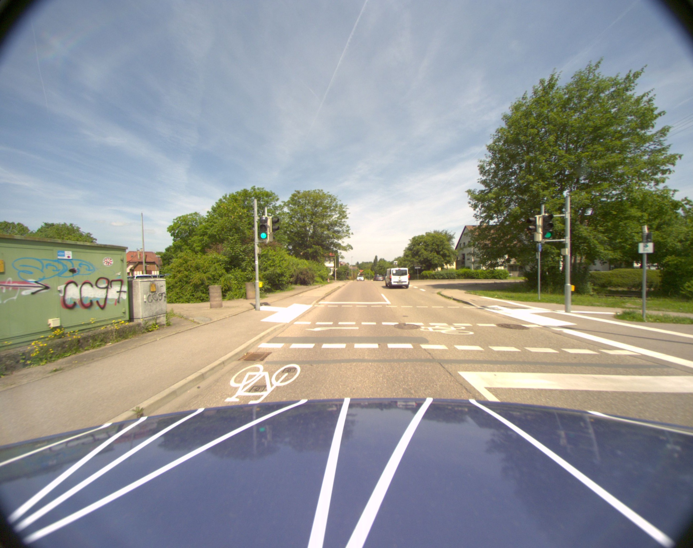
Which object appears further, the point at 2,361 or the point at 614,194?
the point at 614,194

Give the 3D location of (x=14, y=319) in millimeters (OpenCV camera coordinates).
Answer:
(-5389, 684, 3935)

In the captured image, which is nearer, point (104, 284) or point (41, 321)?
point (41, 321)

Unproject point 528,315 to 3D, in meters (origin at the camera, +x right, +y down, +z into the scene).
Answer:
(6.61, 1.40, 8.92)

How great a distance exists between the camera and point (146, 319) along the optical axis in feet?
20.8

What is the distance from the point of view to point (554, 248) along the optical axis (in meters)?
15.5

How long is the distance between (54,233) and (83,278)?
3327 inches

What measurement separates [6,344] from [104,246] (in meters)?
85.9

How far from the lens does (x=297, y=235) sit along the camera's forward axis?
45179 millimetres

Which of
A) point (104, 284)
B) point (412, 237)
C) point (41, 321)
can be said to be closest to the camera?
point (41, 321)

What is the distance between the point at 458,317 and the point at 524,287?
42.0 feet

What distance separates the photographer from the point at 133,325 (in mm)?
6124

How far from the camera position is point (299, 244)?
145ft

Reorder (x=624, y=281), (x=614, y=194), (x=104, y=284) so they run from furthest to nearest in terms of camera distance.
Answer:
1. (x=624, y=281)
2. (x=614, y=194)
3. (x=104, y=284)

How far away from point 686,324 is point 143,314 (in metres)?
15.1

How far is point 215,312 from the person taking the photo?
32.1ft

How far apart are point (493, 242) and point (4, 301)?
2231cm

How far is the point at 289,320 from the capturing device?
8666 mm

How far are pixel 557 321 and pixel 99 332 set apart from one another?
1230cm

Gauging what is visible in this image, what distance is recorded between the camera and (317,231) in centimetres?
3918

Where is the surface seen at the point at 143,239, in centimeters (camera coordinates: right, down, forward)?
(-6455, -1173, 7678)

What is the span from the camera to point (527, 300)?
12475mm

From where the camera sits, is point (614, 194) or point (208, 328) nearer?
point (208, 328)
